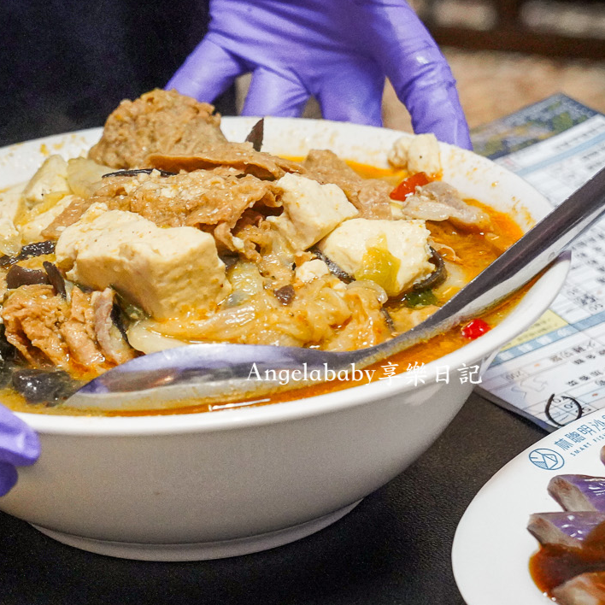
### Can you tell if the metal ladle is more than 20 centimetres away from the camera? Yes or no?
yes

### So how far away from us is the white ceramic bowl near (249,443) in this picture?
Measured from the camera, the white ceramic bowl near (249,443) is 41 centimetres away.

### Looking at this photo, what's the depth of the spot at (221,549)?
From the lens, the spot at (221,549) is about 46 centimetres away.

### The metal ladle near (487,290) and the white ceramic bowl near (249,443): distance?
The distance separating the metal ladle near (487,290) and the white ceramic bowl near (249,443) is roughly 9 centimetres.

